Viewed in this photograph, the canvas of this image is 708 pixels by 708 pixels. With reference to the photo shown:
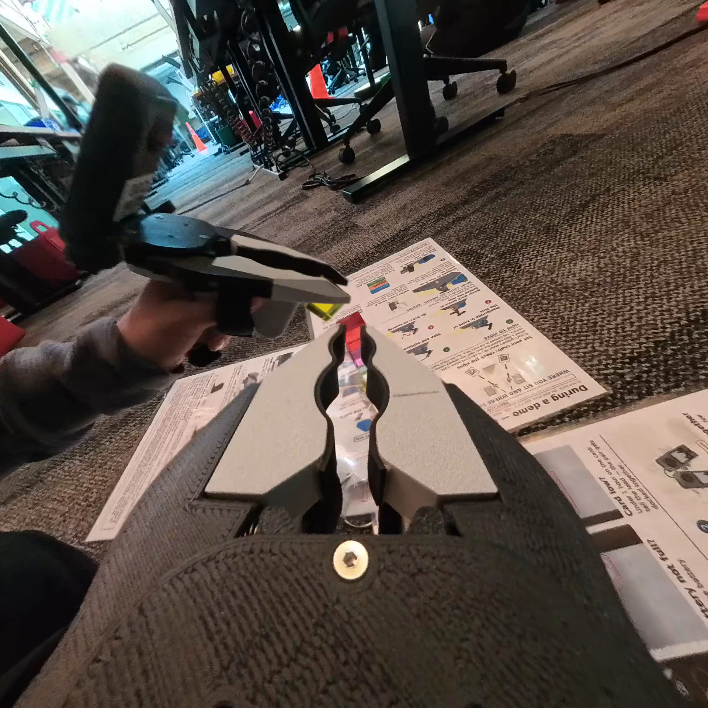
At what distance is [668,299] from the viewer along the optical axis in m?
0.33

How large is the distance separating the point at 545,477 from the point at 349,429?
309 millimetres

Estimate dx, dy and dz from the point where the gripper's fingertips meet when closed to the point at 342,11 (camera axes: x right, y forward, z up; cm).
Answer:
(-4.0, 83.8, 113.1)

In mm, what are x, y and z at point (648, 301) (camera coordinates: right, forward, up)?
(332, 336, 60)

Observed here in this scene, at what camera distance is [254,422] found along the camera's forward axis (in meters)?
0.08

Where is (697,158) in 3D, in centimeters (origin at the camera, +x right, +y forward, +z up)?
(54.5, 47.1, 31.0)

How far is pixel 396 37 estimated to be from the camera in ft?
2.42

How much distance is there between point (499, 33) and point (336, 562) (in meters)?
2.91

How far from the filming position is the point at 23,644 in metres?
0.20

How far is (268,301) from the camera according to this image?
22.5 cm

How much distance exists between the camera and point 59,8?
3953 millimetres

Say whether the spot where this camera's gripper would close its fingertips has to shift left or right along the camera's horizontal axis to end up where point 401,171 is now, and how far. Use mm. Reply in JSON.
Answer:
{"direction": "right", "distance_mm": 148}

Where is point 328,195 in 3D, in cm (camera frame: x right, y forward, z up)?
(-9.3, 107.7, 57.4)

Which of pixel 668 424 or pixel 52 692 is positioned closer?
pixel 52 692

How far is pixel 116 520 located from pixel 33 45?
6.89m

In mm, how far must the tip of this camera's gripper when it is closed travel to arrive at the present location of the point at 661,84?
1087

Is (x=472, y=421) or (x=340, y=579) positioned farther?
(x=472, y=421)

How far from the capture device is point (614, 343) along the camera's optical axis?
31.7cm

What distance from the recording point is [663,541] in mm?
207

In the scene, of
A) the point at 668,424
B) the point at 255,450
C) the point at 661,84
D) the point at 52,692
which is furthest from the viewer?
the point at 661,84

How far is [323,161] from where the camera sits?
1.51 m

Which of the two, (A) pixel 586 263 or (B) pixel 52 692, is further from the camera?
(A) pixel 586 263

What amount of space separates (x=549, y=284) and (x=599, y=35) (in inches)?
63.43

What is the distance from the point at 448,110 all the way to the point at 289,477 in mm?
1680

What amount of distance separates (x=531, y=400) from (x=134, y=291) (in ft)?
4.54

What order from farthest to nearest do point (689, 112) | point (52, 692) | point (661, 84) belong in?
point (661, 84) → point (689, 112) → point (52, 692)

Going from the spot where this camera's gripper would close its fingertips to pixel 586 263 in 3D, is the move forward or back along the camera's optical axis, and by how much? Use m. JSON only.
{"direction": "forward", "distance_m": 0.254}
